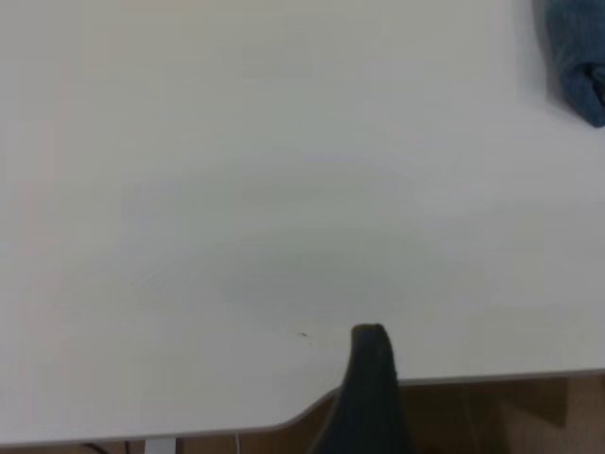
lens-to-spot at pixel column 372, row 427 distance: 8.8 cm
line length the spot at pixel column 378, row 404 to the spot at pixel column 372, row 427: 0.7 cm
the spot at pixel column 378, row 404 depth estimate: 9.4 cm
